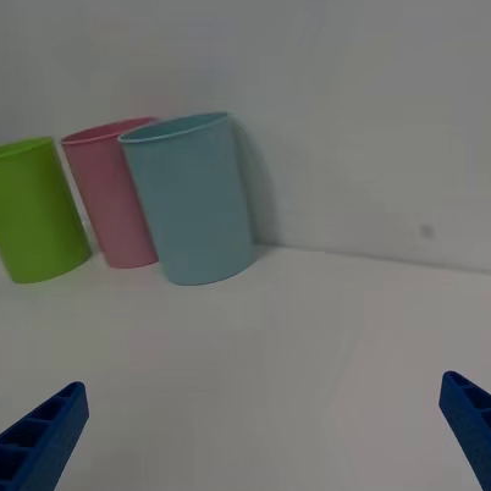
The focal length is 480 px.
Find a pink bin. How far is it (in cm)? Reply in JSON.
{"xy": [111, 191], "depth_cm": 69.6}
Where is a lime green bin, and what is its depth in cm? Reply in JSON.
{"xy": [29, 210], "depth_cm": 76.1}
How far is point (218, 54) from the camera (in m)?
0.644
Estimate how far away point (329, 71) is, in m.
0.561
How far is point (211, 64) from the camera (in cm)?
65.6
